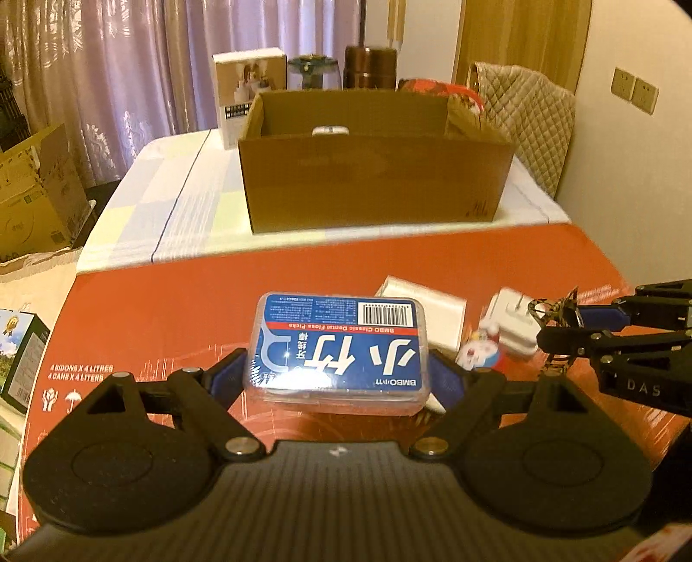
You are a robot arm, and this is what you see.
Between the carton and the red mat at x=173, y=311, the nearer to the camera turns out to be the red mat.
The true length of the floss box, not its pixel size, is 8.0 cm.
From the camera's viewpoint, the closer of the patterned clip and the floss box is the floss box.
